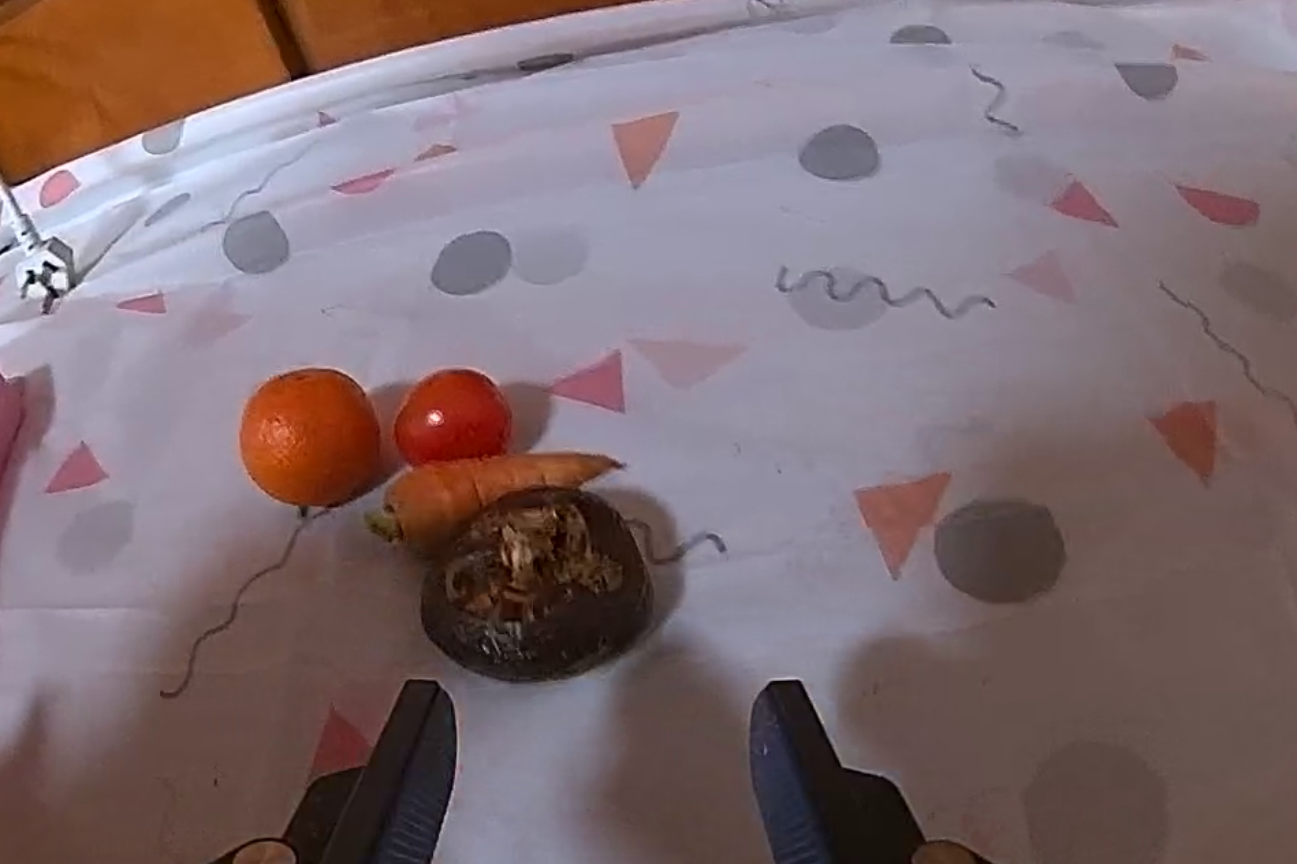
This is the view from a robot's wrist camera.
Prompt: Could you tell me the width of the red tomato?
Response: 3 cm

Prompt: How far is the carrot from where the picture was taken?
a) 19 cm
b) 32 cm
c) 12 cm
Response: a)

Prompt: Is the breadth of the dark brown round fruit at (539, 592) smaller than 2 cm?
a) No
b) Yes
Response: a)

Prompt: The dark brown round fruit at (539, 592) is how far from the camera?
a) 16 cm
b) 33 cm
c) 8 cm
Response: a)

